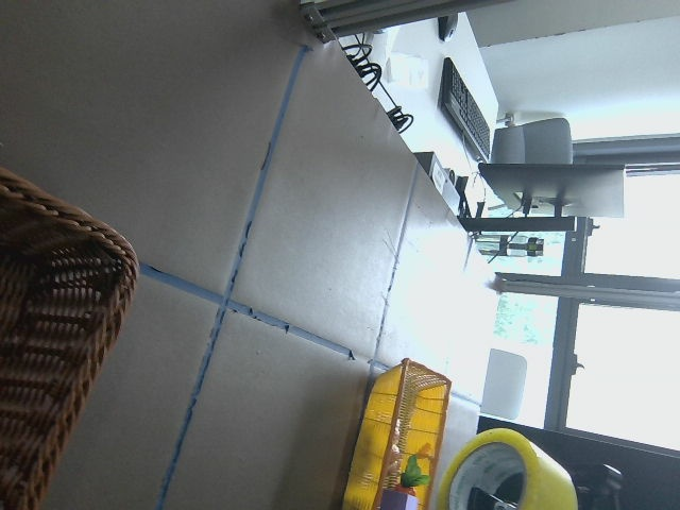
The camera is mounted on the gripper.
Please report the distance between the lens and the spot at (320, 158).

687 millimetres

The spot at (320, 158) from the spot at (87, 73), distance?

344 millimetres

What's the depth to the spot at (482, 288)?

1516 millimetres

Which object lies further away from the lens, the spot at (232, 124) or the spot at (87, 73)?

The spot at (232, 124)

the depth at the spot at (103, 343)?

336 millimetres

